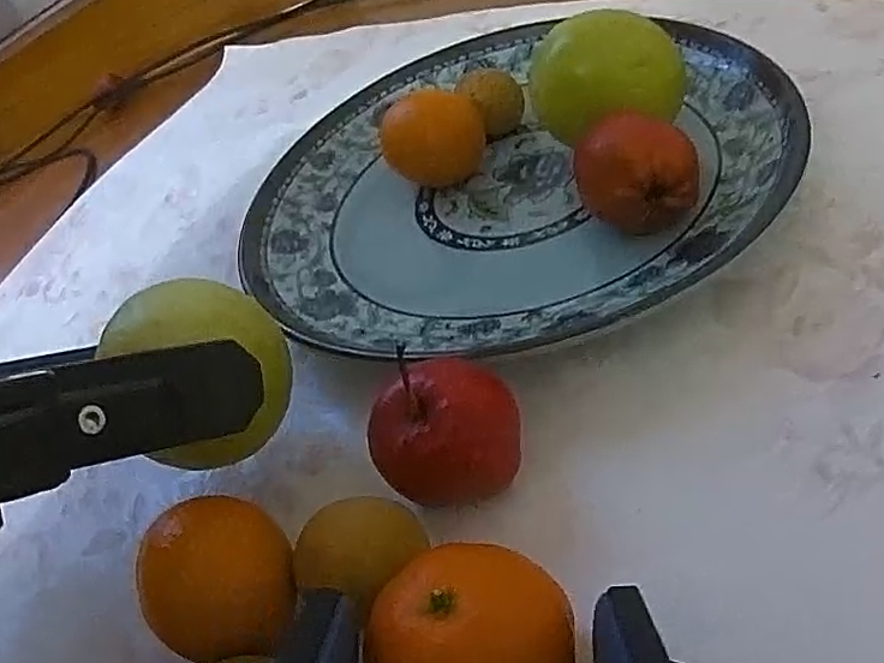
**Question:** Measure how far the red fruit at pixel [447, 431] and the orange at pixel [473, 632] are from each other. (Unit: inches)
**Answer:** 1.7 in.

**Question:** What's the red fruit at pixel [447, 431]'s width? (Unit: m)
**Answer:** 0.030 m.

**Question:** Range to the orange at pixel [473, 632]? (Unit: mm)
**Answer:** 108 mm.

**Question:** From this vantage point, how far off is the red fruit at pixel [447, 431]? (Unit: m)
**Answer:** 0.139 m.

